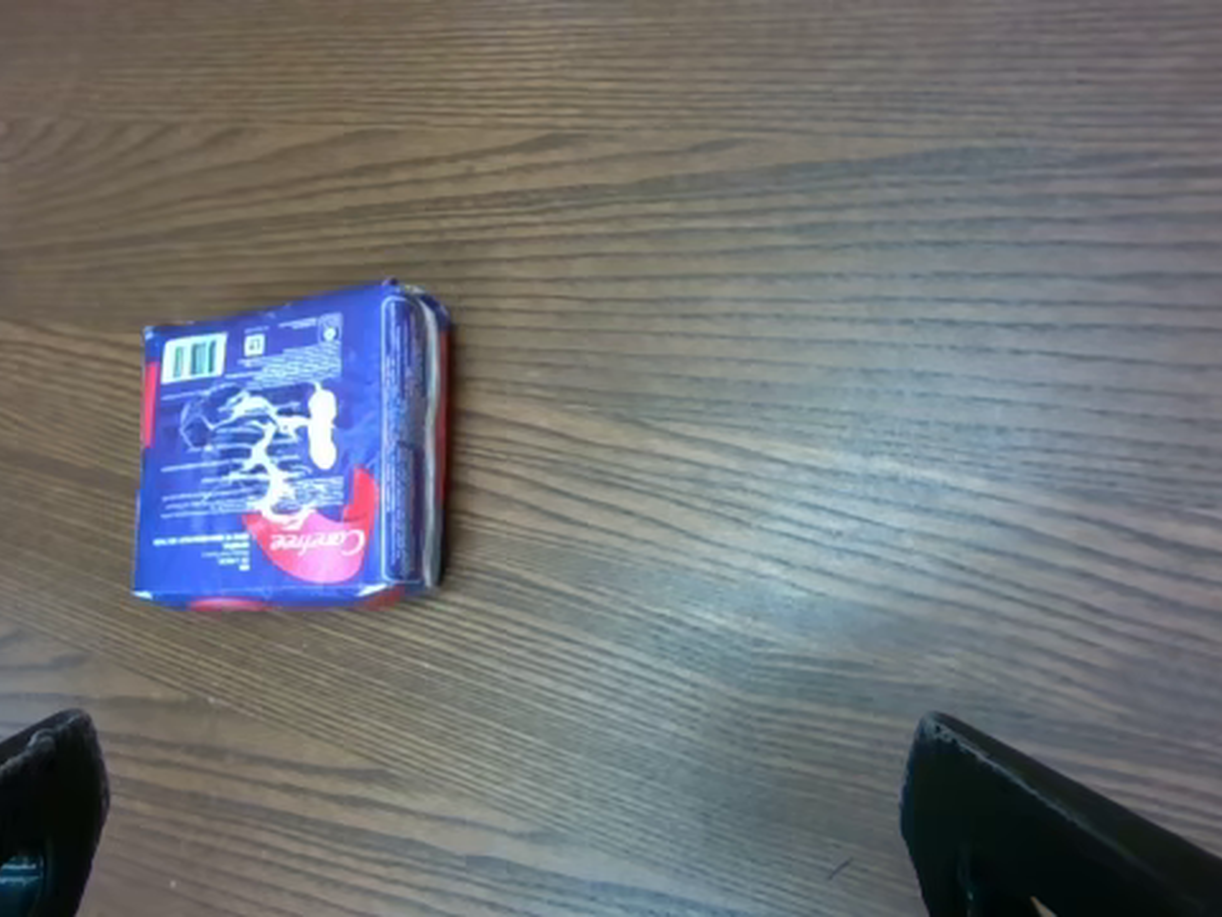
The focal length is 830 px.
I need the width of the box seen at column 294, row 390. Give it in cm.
About 12.6 centimeters.
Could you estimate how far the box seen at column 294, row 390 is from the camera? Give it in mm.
About 319 millimeters from the camera.
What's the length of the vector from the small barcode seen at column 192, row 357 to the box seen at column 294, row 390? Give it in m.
Looks like 0.057 meters.
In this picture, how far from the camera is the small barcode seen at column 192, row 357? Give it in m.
That's 0.344 meters.
